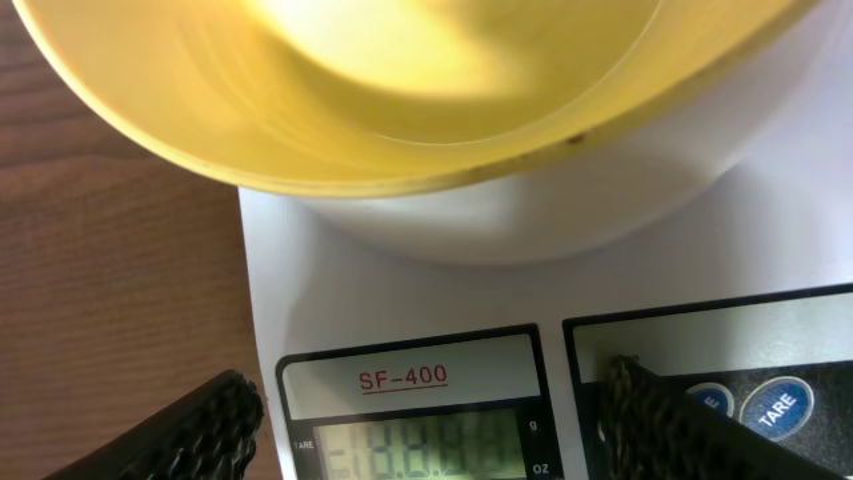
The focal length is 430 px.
> Up or down from the gripper's aim in the wrist cam: how far to the bright yellow plastic scoop, in centimeters?
5.9 centimeters up.
> What distance is the scale at (431, 366) from the camera at, in centimeters?
10.5 centimeters.
> What's the along-axis gap between the gripper tips and the bright yellow plastic scoop, in centimeters?
2.6 centimeters.
> Which side of the fingers is the bright yellow plastic scoop on, and how far over, in centimeters?
2.3 centimeters left.
